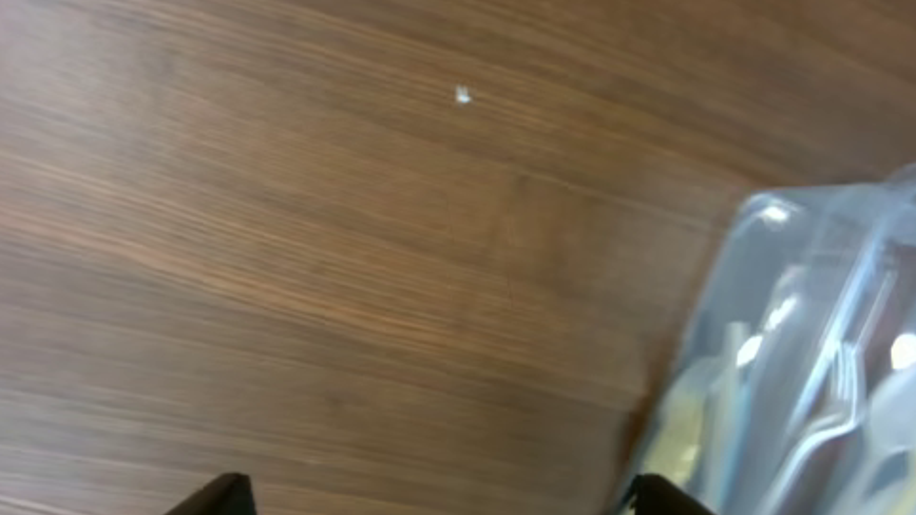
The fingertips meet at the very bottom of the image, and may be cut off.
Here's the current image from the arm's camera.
- remaining end effector advance to the spoon seen at x=909, y=400: 233 mm
- the spoon seen at x=909, y=400 lateral offset from the jaws: 280 mm right
